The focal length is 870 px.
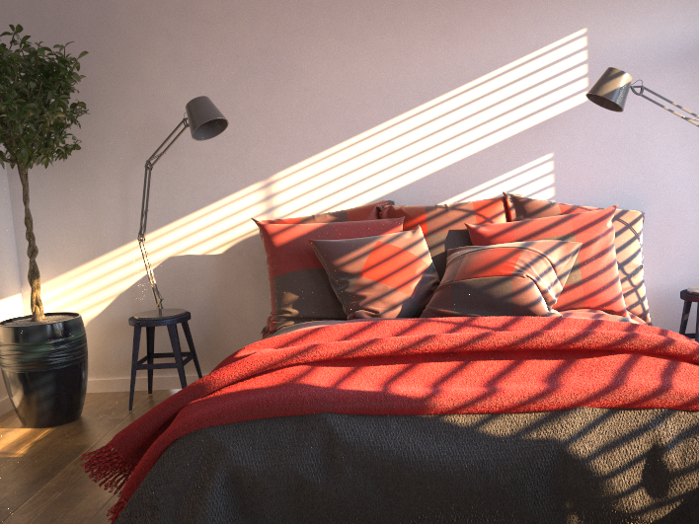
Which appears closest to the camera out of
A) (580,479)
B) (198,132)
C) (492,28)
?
(580,479)

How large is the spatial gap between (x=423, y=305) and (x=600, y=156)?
144 cm

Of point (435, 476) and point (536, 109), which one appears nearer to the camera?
point (435, 476)

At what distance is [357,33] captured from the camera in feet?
15.7

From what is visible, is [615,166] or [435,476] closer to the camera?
[435,476]

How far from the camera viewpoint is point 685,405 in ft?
8.63

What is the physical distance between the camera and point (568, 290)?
4.01m

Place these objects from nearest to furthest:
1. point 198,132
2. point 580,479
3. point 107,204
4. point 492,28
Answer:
point 580,479 < point 198,132 < point 492,28 < point 107,204

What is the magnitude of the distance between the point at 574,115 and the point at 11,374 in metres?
3.23

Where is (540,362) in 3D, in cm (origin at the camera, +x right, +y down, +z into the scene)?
(64, 34, 290)

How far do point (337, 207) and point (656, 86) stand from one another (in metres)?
1.83

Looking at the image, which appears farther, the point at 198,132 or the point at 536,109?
the point at 536,109

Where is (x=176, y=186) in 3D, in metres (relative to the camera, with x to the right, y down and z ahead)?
(-0.98, -0.43, 4.98)

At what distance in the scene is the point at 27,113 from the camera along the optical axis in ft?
13.5

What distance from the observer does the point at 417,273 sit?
163 inches

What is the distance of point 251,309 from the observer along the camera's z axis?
5023 mm

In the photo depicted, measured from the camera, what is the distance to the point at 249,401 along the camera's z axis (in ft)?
9.19

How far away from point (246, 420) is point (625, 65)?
303 centimetres

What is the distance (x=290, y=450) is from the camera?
2680 mm

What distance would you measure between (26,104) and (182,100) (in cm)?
99

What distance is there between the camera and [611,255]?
13.6 feet

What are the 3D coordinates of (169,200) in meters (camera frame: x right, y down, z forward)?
(-1.02, -0.35, 4.99)

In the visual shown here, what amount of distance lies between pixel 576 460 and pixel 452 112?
2.62 m
